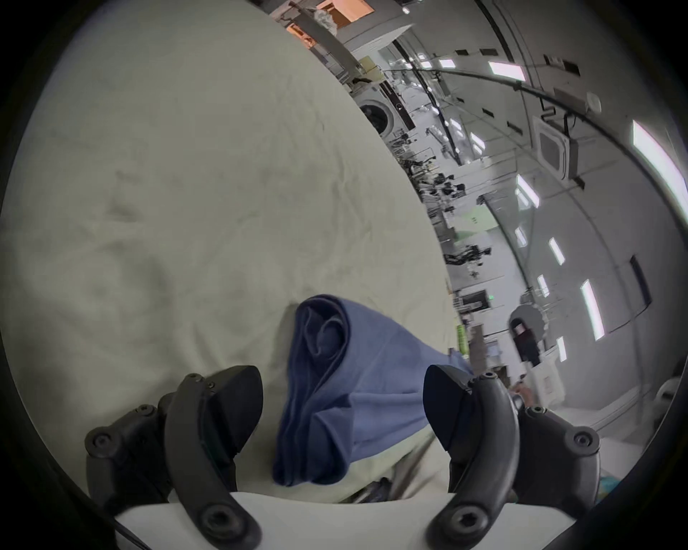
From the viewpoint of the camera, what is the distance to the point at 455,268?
5059 millimetres

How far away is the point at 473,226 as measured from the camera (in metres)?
4.931

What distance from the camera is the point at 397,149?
23.240 feet

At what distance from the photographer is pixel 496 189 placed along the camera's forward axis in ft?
19.425

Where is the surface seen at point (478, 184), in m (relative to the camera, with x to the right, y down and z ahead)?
(4.869, -3.320, 5.893)

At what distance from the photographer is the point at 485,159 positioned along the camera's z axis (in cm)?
541.9

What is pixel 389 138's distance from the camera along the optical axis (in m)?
1.736

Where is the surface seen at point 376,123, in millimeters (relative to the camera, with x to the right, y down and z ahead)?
(323, -1528, 1658)

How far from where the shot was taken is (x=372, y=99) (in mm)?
1398

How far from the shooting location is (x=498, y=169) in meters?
5.259

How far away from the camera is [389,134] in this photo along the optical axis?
1701 mm
